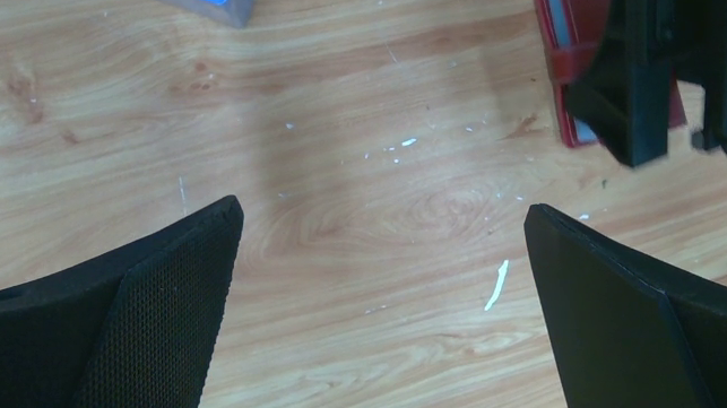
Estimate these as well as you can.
If a tool sits on the left side of the white fleck located at (x=502, y=271) in the camera's view and pushes it sideways, will the white fleck located at (x=502, y=271) move away from the gripper?
=> yes
In photo terms, if a rope tied to the white fleck located at (x=502, y=271) is pulled leftwards, does the white fleck located at (x=502, y=271) move away from the centre or toward the centre?
=> toward the centre
